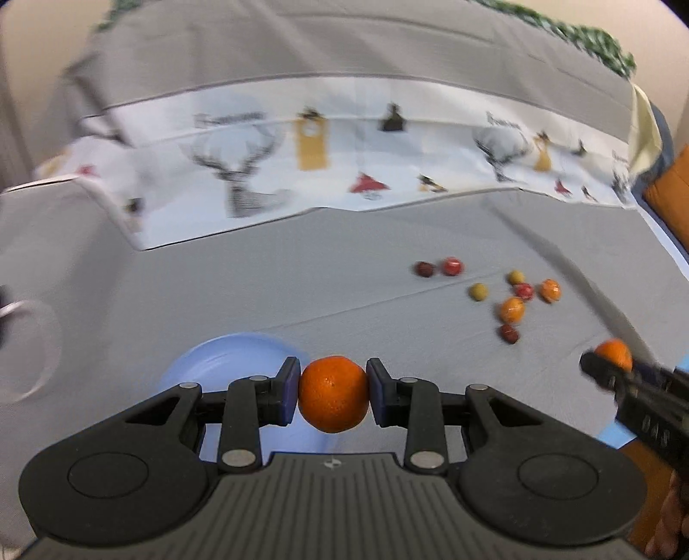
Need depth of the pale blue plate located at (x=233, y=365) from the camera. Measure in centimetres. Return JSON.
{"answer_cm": 36}
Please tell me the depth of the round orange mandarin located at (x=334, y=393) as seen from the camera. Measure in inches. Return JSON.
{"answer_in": 5}
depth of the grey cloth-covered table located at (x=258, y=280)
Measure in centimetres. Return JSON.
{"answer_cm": 46}
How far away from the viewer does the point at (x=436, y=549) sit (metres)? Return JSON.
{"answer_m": 0.04}
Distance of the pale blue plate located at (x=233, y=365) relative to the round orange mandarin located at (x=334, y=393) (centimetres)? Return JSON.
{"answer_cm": 27}
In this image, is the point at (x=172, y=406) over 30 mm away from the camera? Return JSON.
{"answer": true}
